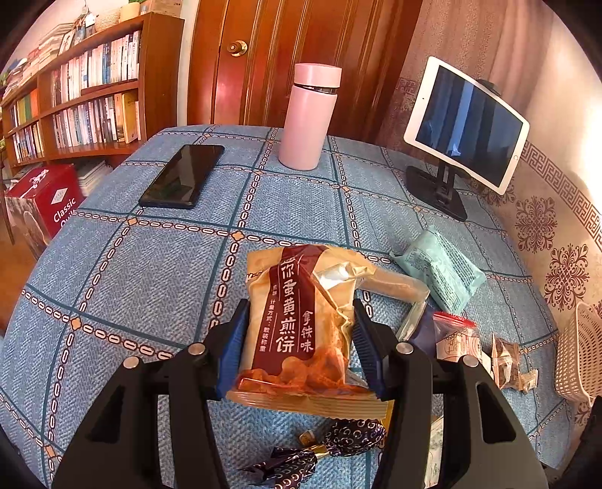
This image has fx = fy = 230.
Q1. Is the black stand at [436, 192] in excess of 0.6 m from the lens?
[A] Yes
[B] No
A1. [B]

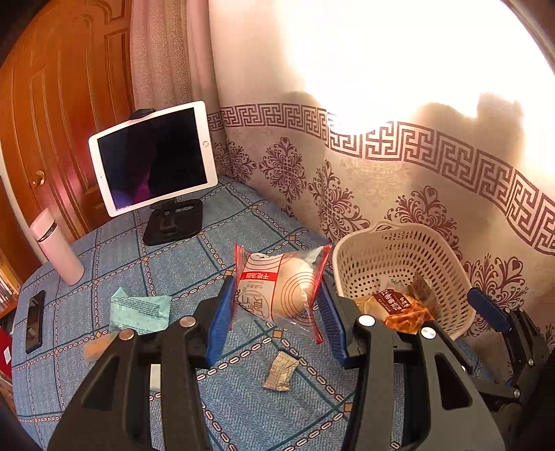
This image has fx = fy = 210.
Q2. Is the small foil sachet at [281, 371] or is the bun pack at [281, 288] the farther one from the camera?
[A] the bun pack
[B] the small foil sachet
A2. [B]

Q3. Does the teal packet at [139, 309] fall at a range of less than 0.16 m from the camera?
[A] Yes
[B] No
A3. [B]

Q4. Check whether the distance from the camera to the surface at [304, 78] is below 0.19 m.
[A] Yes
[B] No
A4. [B]

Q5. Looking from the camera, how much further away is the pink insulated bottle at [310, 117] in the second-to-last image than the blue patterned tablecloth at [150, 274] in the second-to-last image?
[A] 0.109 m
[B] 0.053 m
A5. [A]

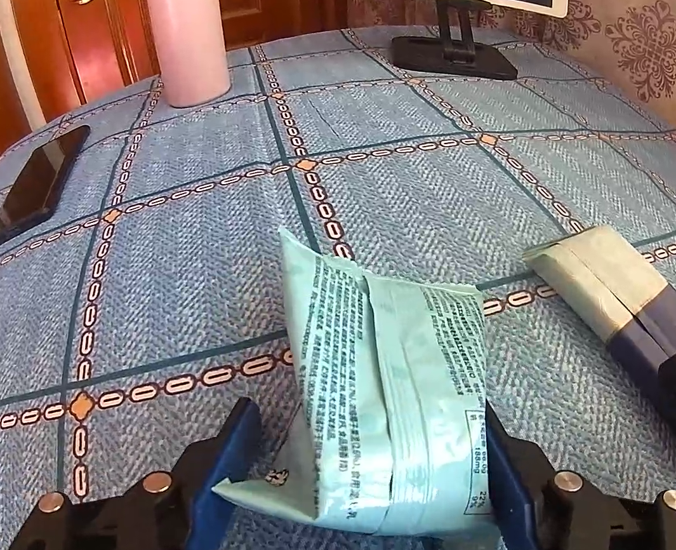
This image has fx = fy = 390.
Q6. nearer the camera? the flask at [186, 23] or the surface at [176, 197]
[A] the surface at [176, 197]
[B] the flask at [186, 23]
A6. [A]

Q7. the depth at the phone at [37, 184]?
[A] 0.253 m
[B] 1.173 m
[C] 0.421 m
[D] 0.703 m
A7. [A]

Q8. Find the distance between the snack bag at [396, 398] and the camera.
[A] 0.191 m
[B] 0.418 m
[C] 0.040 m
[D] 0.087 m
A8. [D]

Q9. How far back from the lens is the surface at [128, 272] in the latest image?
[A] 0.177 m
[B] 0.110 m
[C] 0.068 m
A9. [A]

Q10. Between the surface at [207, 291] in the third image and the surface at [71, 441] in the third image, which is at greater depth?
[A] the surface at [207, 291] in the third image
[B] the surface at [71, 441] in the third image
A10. [A]

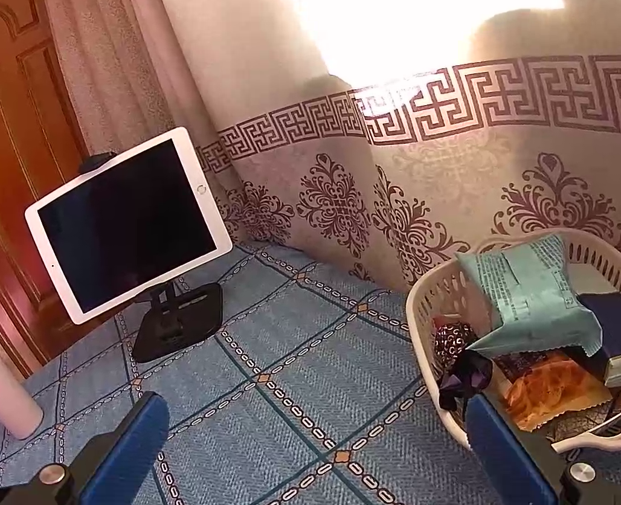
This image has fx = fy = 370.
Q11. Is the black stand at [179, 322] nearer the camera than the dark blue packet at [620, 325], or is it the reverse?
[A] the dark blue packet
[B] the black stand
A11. [A]

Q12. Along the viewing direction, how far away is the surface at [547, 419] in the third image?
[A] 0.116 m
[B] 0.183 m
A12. [A]

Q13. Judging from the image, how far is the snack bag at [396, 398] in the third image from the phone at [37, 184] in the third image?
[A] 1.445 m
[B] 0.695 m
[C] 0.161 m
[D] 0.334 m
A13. [D]

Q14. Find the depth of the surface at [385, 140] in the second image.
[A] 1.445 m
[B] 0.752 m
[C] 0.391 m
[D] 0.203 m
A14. [D]

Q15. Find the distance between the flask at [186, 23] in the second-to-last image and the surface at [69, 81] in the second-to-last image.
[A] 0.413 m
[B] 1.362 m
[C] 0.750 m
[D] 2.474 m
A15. [C]

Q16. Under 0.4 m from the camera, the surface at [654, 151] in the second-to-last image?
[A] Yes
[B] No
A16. [A]

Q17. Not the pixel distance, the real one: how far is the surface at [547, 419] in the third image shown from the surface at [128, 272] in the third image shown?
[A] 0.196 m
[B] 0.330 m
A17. [A]

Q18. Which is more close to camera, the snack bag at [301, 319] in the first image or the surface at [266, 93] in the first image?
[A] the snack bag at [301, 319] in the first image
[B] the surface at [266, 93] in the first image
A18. [A]

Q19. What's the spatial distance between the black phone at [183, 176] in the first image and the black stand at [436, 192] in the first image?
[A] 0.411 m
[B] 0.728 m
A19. [A]

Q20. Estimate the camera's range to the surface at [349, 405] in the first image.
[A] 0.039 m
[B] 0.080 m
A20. [B]

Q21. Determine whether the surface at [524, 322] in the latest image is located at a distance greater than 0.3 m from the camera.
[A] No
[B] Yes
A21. [A]

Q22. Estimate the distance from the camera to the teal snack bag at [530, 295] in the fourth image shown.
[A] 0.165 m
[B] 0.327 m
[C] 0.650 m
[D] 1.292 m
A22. [A]

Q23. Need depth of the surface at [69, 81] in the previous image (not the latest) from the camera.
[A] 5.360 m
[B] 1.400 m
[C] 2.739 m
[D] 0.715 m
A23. [D]

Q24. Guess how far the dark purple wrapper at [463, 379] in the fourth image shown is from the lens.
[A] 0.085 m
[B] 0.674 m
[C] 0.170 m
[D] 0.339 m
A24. [C]

